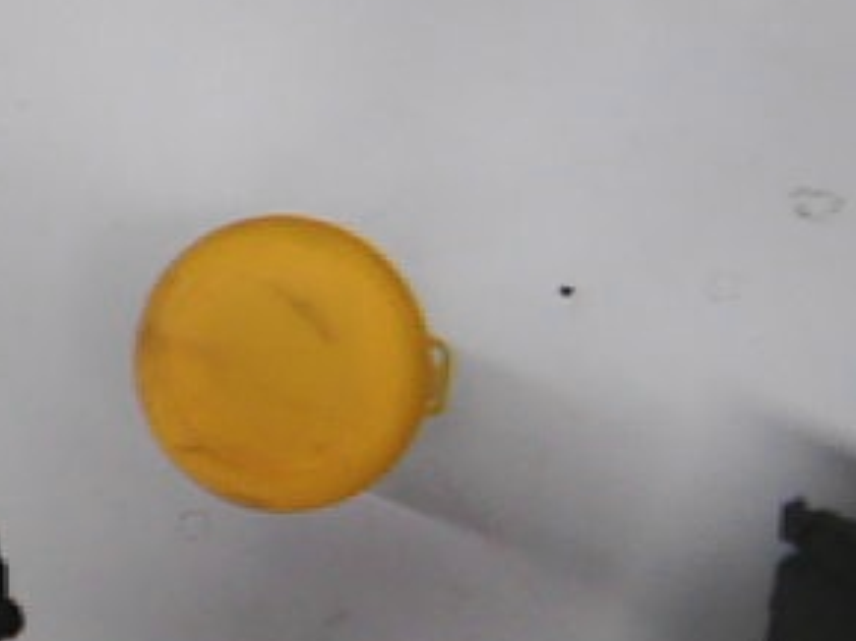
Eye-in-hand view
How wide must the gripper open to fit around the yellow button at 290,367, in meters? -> 0.038 m.
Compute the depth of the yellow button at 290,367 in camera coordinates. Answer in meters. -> 0.184 m.
